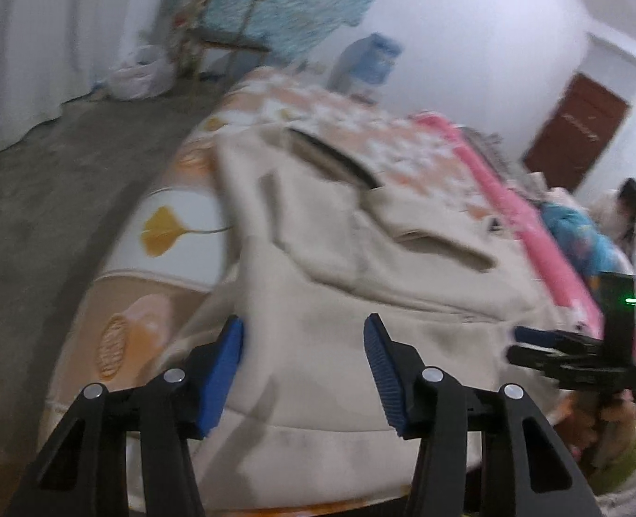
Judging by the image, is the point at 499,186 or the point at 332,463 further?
the point at 499,186

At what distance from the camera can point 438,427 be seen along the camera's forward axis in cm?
5.7

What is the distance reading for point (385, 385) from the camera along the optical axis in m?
0.09

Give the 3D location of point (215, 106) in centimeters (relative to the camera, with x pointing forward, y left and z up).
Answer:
(141.6, 58.6, 87.6)

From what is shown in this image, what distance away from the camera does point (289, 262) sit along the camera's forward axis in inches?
7.62

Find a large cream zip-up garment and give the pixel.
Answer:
[350,280]

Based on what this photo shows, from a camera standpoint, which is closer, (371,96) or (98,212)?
(98,212)

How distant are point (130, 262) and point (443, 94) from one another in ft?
8.30

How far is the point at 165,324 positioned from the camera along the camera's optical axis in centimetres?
15.2

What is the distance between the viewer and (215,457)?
0.12 metres

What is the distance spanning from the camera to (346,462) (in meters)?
0.14

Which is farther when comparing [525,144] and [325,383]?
[525,144]

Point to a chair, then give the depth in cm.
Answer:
[219, 42], 102.2 cm

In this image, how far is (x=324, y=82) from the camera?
1882 millimetres

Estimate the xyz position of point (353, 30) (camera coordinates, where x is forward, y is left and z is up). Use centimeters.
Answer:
(156.8, -27.9, 162.0)

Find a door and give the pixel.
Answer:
[579,140]

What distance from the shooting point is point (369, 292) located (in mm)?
219

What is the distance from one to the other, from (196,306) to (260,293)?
0.145 feet

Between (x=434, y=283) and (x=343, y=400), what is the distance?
151mm

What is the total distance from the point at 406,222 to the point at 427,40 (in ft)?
7.30
